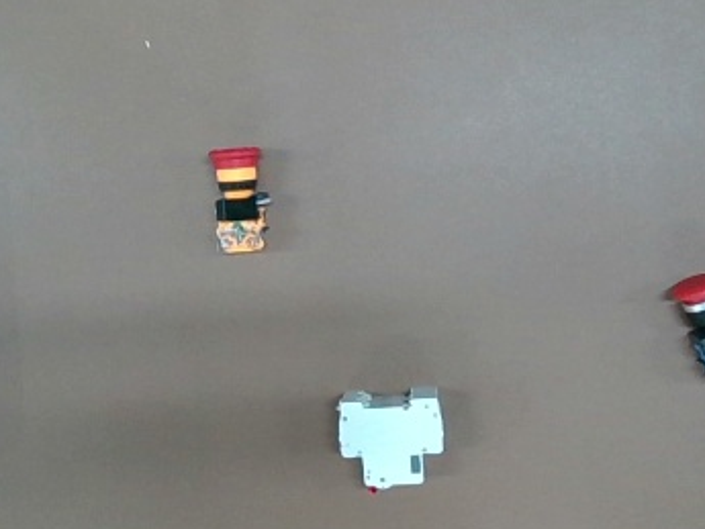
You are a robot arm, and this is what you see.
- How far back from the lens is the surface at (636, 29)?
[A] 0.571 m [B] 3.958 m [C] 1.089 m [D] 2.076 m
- A
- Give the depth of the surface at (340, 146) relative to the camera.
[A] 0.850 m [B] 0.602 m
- B
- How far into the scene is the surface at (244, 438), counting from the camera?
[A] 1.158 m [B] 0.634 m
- B
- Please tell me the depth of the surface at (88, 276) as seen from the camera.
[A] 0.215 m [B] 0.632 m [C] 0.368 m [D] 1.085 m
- B
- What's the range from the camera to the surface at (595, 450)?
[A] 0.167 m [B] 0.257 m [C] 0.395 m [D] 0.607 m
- D
